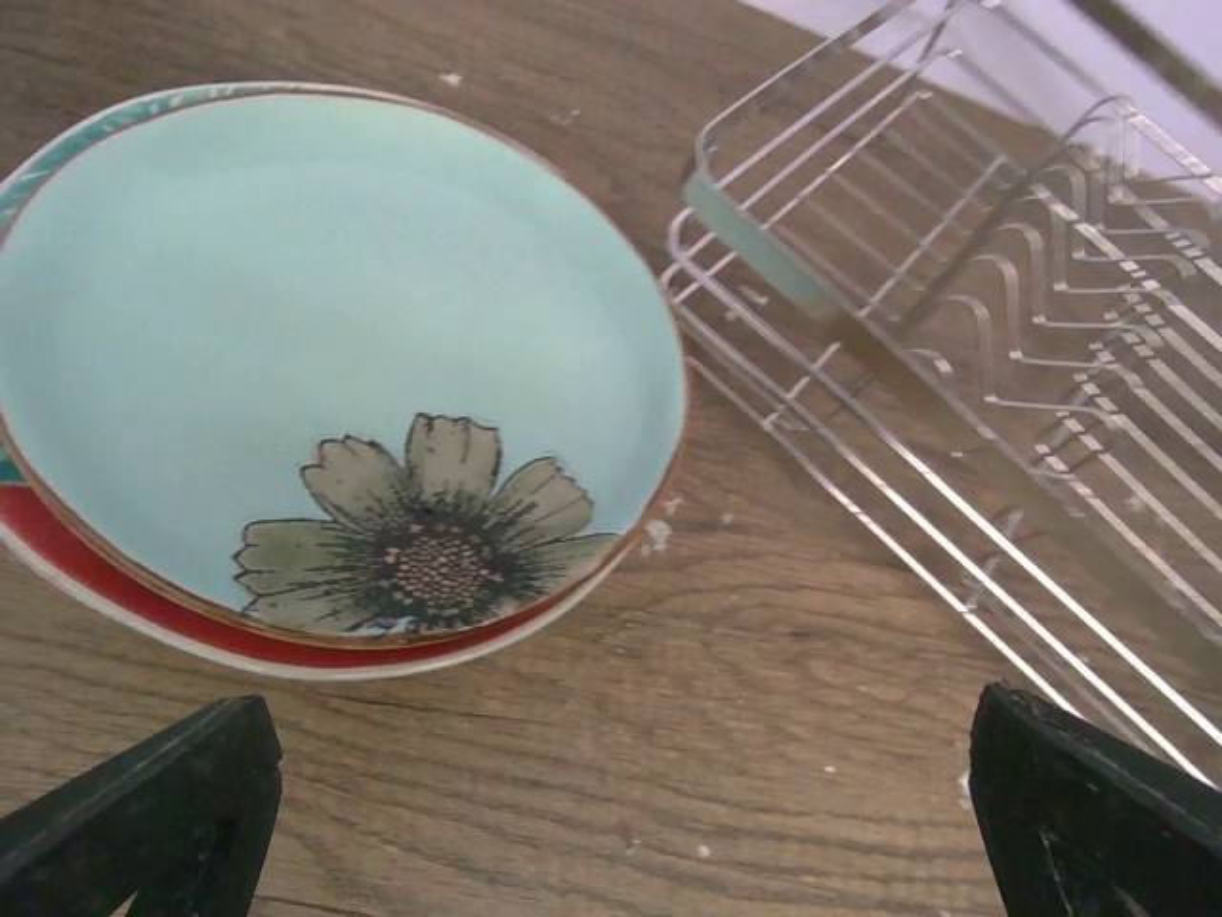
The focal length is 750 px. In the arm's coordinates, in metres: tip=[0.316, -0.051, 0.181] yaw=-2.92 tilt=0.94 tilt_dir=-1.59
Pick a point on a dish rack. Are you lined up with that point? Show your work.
Dish rack: at (957, 300)
Going straight down, the gripper lands at: (464, 802)
Offset right in the picture ≈ 0.250 m
Offset up in the picture ≈ 0.257 m
Picture right, in the arm's axes = (cos(yaw), sin(yaw)) = (cos(-2.92), sin(-2.92)) = (-0.976, -0.220)
Picture up, in the arm's axes = (-sin(yaw), cos(yaw)) = (0.220, -0.976)
Move = offset right · picture right + offset up · picture up = 0.250 · (-0.976, -0.220) + 0.257 · (0.220, -0.976) = (-0.187, -0.306) m
Target = tip + move = (0.316, -0.051) + (-0.187, -0.306) = (0.129, -0.357) m
Length of the move = √((-0.187)² + (-0.306)²) = 0.359 m
Lined up (within 0.02 m)? 0.359 ≥ 0.02, so no
